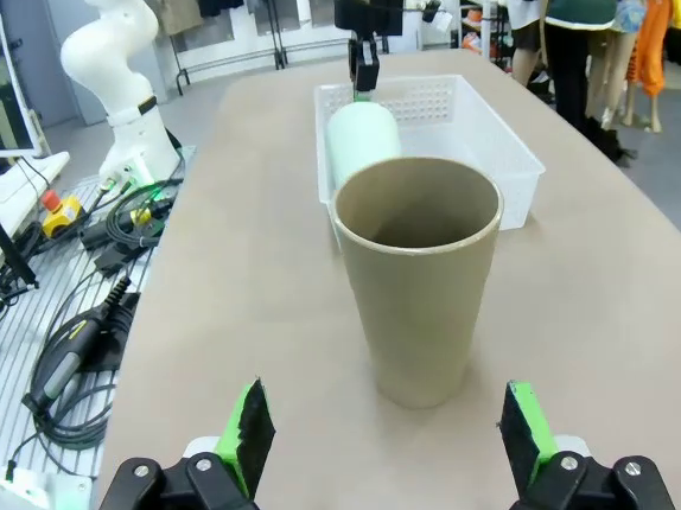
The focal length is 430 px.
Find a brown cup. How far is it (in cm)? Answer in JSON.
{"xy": [414, 282], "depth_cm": 19.7}
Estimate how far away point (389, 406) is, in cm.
29.7
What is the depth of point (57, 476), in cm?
36.7
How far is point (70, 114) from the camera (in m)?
3.48
